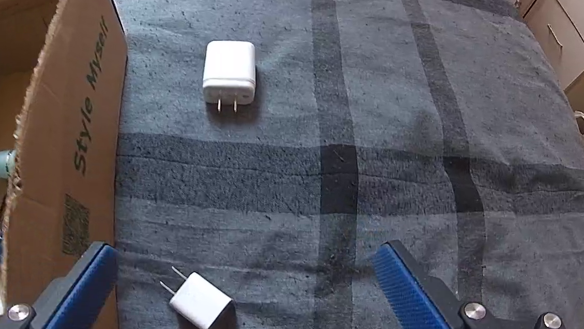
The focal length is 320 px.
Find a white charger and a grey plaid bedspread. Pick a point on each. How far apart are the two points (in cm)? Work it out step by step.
White charger: at (230, 60), depth ≈ 25.6 cm
Grey plaid bedspread: at (408, 112), depth ≈ 25.3 cm
Difference in the image plane ≈ 16.0 cm
Depth difference = 25.6 - 25.3 = 0.3 cm
Total distance = √(difference in the image plane² + depth difference²) = √(16.0² + 0.3²) = 16.0 cm
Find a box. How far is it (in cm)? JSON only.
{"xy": [20, 65], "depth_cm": 26.9}
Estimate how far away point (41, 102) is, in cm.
13.3
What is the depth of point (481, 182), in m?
0.226
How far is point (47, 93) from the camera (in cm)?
13.8
